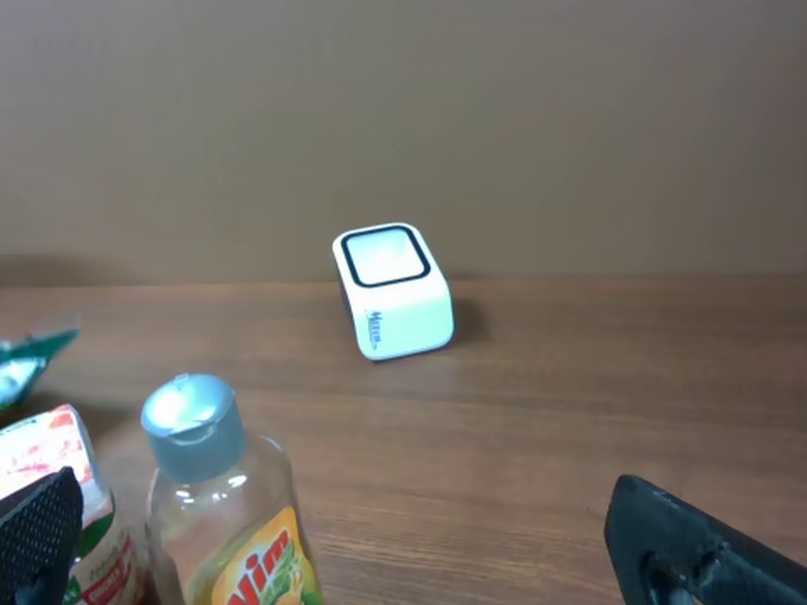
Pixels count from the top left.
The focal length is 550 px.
The arm's lateral step to align the jaws with the bottle @ (224, 494) is 4.1 cm to the left.
The fingertips would come level with the bottle @ (224, 494) after a forward move of 6.8 cm.
Distance from the claw tips to the scanner @ (394, 289) is estimated at 39.8 cm.
